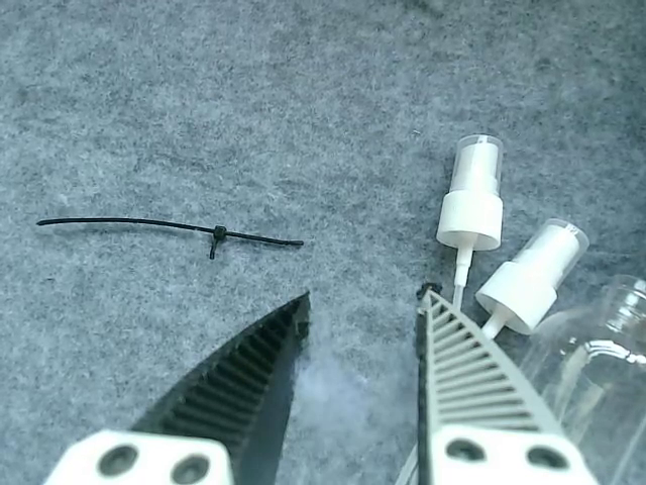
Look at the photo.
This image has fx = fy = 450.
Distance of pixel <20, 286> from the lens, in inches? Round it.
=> 7 inches
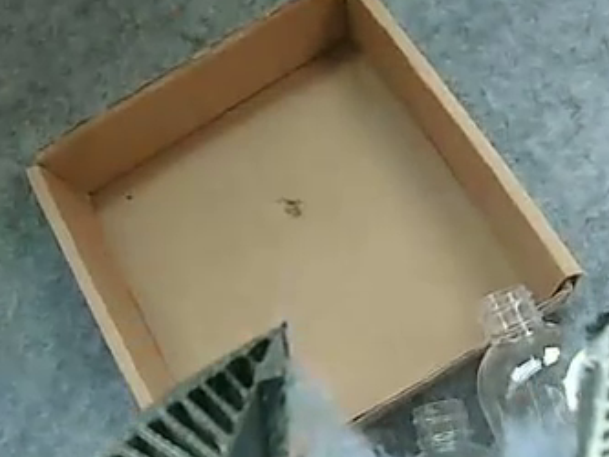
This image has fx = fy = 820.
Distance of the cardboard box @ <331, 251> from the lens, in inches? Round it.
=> 13 inches
